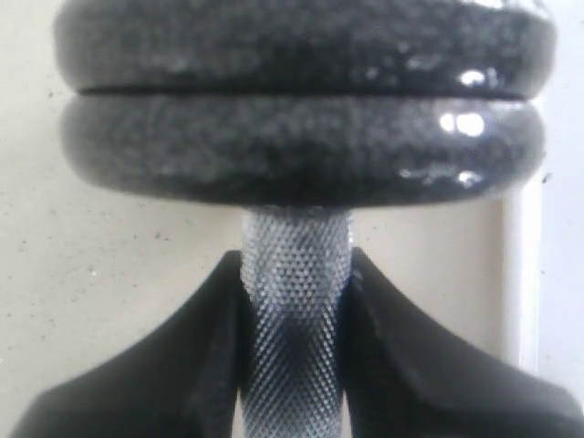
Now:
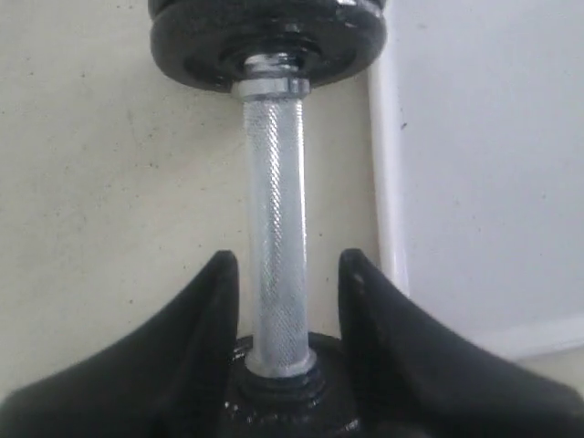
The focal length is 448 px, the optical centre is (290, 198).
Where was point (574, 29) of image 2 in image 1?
out of view
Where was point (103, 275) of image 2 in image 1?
hidden
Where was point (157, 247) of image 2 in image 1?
hidden
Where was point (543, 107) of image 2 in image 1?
out of view
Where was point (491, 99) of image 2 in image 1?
out of view
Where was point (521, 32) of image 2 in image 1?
out of view
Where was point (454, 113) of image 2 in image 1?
out of view
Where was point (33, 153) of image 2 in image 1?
out of view
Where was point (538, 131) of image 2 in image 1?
out of view
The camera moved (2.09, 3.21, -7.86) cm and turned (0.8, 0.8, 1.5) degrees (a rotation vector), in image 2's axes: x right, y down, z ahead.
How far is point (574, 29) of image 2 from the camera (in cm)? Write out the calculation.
In image 1: out of view, so can't triangulate
Depth ≈ 25.8 cm
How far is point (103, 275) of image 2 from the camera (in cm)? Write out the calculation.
In image 1: hidden, so can't triangulate
Depth ≈ 23.3 cm
